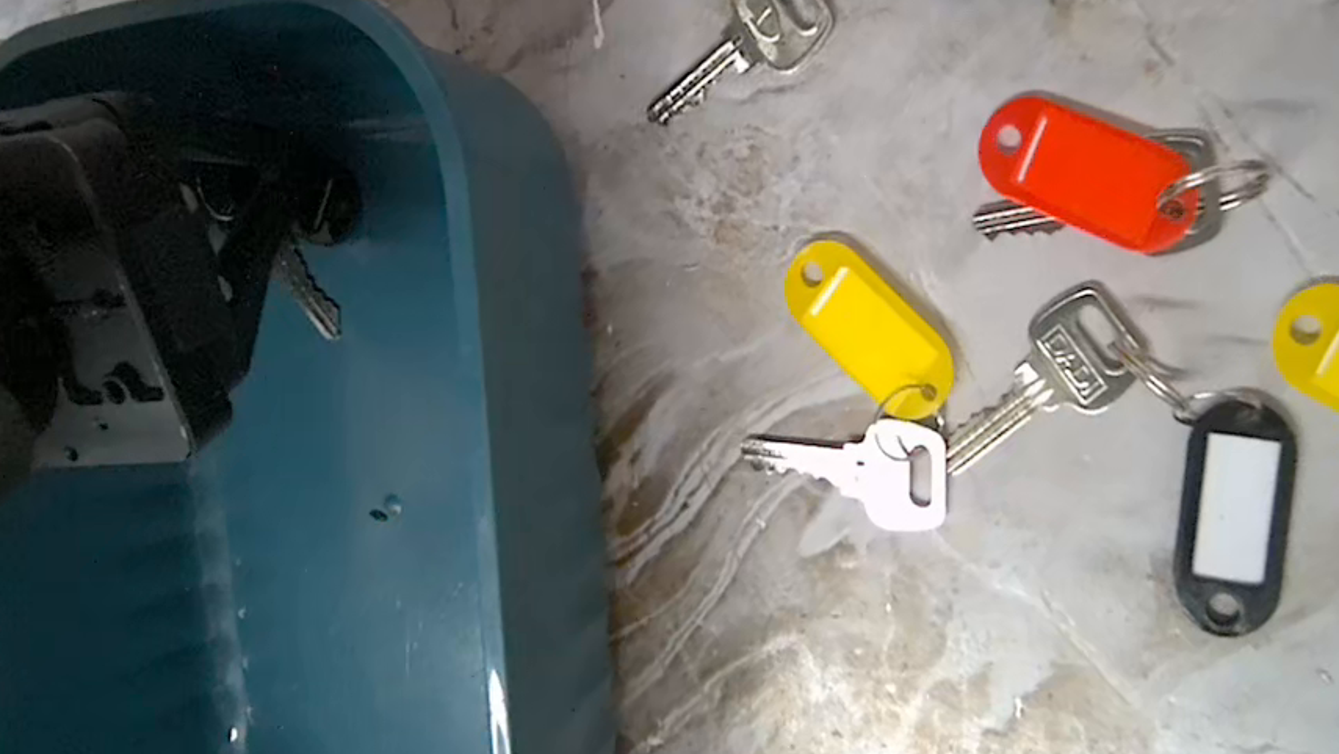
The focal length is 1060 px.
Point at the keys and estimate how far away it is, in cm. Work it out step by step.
Position in the image: (1087, 174)
Edge pixels: (979, 159), (1256, 194)
Apparent size = √((1256 − 979)² + (194 − 159)²) = 279 px
Physical size ≈ 5.9 cm
Distance = focal length × physical size ÷ apparent size = 1060 × 5.9 ÷ 279 = 22.4 cm
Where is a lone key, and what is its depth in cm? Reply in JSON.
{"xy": [315, 304], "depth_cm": 30.4}
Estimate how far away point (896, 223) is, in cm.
25.1
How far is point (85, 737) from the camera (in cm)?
29.1
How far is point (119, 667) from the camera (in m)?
0.300
